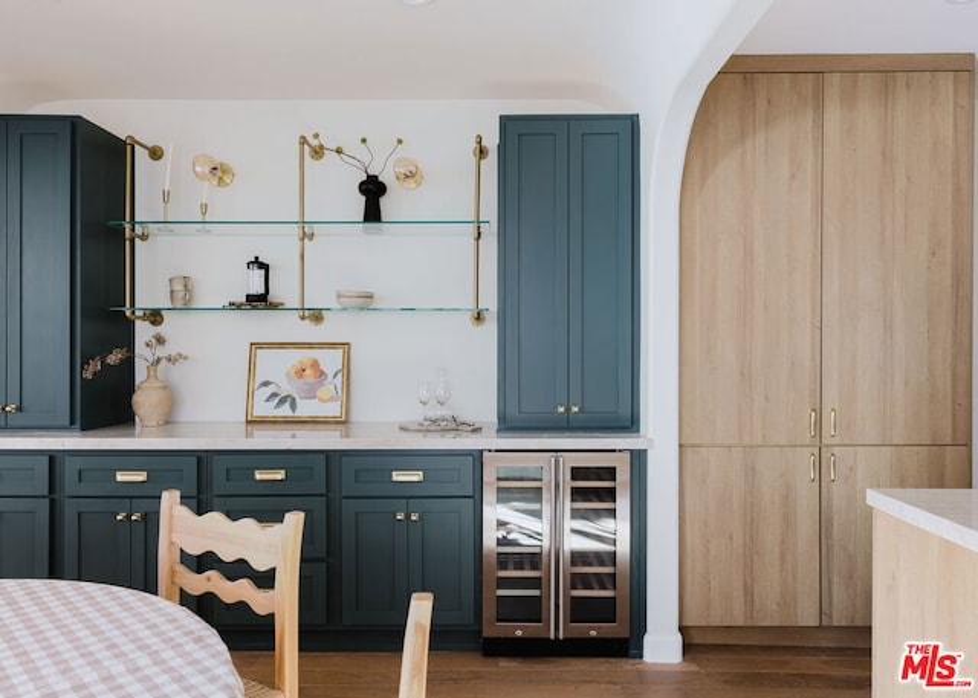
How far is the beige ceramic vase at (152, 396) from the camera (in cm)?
344.5
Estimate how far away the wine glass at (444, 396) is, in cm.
341.0
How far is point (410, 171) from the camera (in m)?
3.521
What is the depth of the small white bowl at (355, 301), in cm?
344.1
